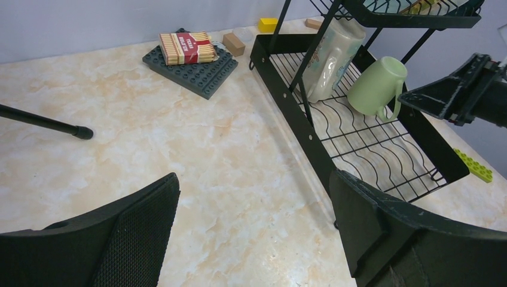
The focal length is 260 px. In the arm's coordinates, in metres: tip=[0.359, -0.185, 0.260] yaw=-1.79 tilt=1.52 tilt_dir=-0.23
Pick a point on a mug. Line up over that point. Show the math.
Mug: pixel (377, 86)
Spot straight below the gripper: (212, 266)
Offset right in the picture ≈ 0.274 m
Offset up in the picture ≈ 0.316 m
Picture right, in the arm's axes = (cos(yaw), sin(yaw)) = (cos(-1.79), sin(-1.79)) = (-0.217, -0.976)
Picture up, in the arm's axes = (-sin(yaw), cos(yaw)) = (0.976, -0.217)
Move = offset right × picture right + offset up × picture up = 0.274 × (-0.217, -0.976) + 0.316 × (0.976, -0.217) = (0.249, -0.336) m
New position = tip + move = (0.359, -0.185) + (0.249, -0.336) = (0.608, -0.521) m
Distance to move = √(0.249² + (-0.336)²) = 0.418 m
Lined up to begin with (within 0.02 m)? 0.418 ≥ 0.02, so no
